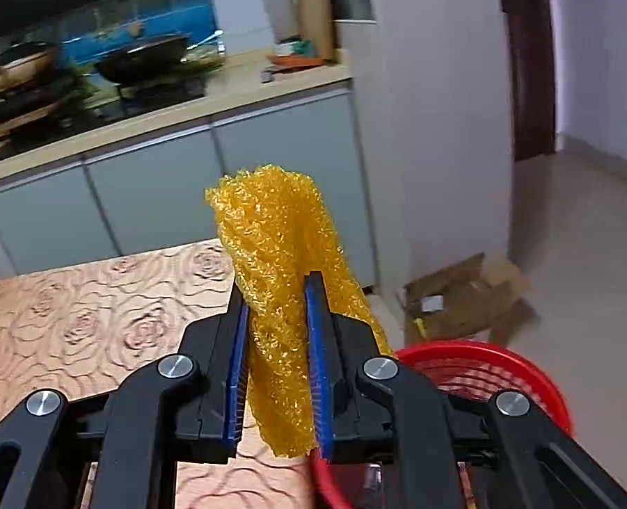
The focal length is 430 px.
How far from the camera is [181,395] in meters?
0.074

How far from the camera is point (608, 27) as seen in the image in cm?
143.0

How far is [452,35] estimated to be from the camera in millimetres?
798

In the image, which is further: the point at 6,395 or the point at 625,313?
the point at 625,313

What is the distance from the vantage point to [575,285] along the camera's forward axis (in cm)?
127.9

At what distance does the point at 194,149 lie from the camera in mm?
1055

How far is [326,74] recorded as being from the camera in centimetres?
104.0

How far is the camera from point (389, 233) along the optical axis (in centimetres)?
117.5

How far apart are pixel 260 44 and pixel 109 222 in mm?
871

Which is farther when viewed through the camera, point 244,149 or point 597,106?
point 597,106

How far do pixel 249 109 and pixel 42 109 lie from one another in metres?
0.604

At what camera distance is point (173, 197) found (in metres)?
1.105

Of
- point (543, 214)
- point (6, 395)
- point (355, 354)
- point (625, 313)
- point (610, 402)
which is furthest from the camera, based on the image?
point (543, 214)

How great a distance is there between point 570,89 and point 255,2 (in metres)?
1.685

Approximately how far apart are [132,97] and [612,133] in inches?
84.41

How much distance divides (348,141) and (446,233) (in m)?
0.367

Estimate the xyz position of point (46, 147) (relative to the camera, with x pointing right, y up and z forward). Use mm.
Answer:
(-711, 265, 959)

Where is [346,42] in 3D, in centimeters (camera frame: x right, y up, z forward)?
(9.2, 52.8, 98.4)

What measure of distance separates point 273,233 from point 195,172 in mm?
1027

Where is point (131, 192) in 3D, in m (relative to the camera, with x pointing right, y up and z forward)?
(-0.487, 0.157, 1.066)

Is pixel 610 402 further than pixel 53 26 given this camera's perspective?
No

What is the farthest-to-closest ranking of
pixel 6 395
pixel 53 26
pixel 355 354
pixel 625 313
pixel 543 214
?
pixel 543 214 > pixel 53 26 > pixel 625 313 > pixel 6 395 > pixel 355 354

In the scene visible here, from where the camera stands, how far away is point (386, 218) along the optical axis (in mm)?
1159
